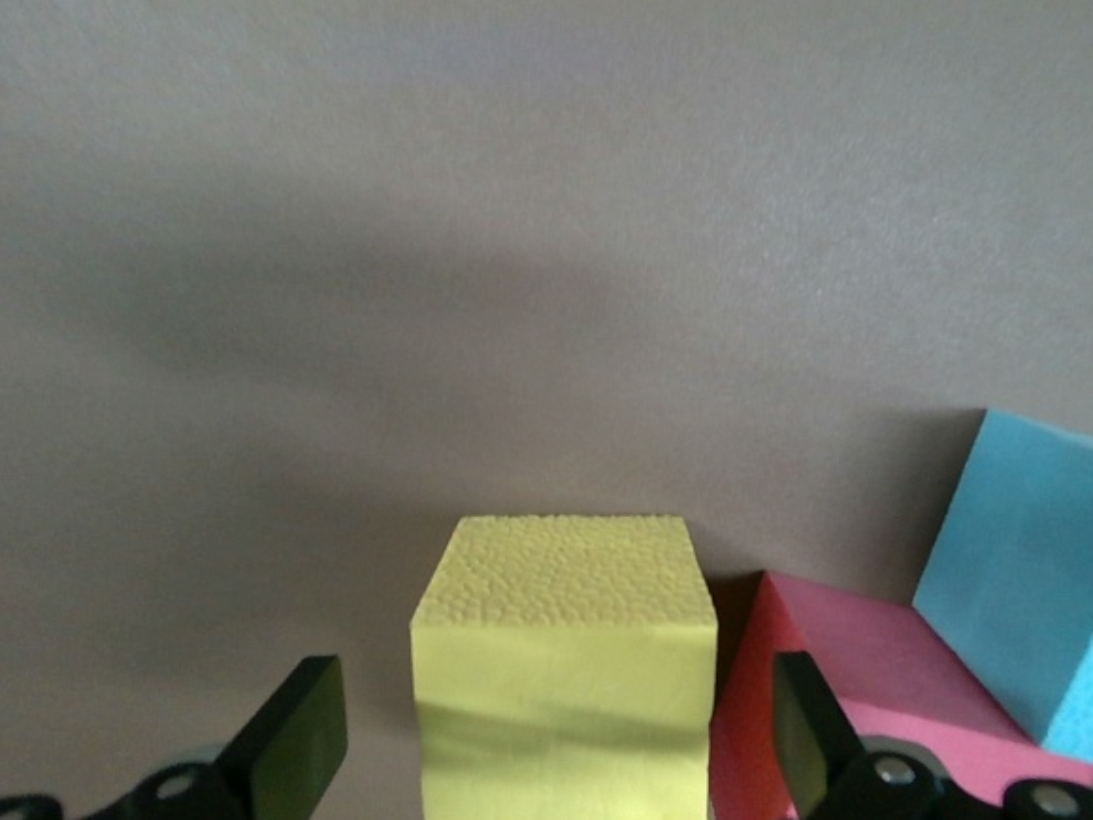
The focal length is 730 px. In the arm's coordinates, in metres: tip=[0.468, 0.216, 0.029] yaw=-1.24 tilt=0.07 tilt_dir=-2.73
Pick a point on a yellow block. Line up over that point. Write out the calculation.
Yellow block: pixel (564, 679)
Going straight down, the gripper lands at: (559, 662)
Offset right in the picture ~ 0.002 m
Offset up in the picture ~ 0.015 m, after correcting for the viewing angle (in raw pixels, the point is below the landing spot)
Picture right, in the arm's axes = (cos(yaw), sin(yaw)) = (cos(-1.24), sin(-1.24)) = (0.325, -0.946)
Picture up, in the arm's axes = (-sin(yaw), cos(yaw)) = (0.946, 0.325)
Move = offset right * picture right + offset up * picture up = 0.002 * (0.325, -0.946) + 0.015 * (0.946, 0.325) = (0.015, 0.003) m
Goal = tip + move = (0.468, 0.216) + (0.015, 0.003) = (0.483, 0.219) m
Length of the move = sqrt(0.015**2 + 0.003**2) = 0.015 m
Already lined up (within 0.02 m)? 0.015 < 0.02, so yes
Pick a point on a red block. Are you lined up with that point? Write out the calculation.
Red block: pixel (850, 679)
Going straight down, the gripper lands at: (559, 662)
Offset right in the picture ~ 0.060 m
Offset up in the picture ~ 0.004 m
Picture right, in the arm's axes = (cos(yaw), sin(yaw)) = (cos(-1.24), sin(-1.24)) = (0.325, -0.946)
Picture up, in the arm's axes = (-sin(yaw), cos(yaw)) = (0.946, 0.325)
Move = offset right * picture right + offset up * picture up = 0.060 * (0.325, -0.946) + 0.004 * (0.946, 0.325) = (0.023, -0.055) m
Goal = tip + move = (0.468, 0.216) + (0.023, -0.055) = (0.491, 0.161) m
Length of the move = sqrt(0.023**2 + (-0.055)**2) = 0.060 m
Lined up (within 0.02 m)? 0.060 >= 0.02, so no
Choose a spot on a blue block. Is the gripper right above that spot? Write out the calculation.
Blue block: pixel (1075, 585)
Going straight down, the gripper lands at: (559, 662)
Offset right in the picture ~ 0.104 m
Offset up in the picture ~ 0.023 m
Picture right, in the arm's axes = (cos(yaw), sin(yaw)) = (cos(-1.24), sin(-1.24)) = (0.325, -0.946)
Picture up, in the arm's axes = (-sin(yaw), cos(yaw)) = (0.946, 0.325)
Move = offset right * picture right + offset up * picture up = 0.104 * (0.325, -0.946) + 0.023 * (0.946, 0.325) = (0.056, -0.091) m
Goal = tip + move = (0.468, 0.216) + (0.056, -0.091) = (0.524, 0.125) m
Length of the move = sqrt(0.056**2 + (-0.091)**2) = 0.107 m
Lined up (within 0.02 m)? 0.107 >= 0.02, so no
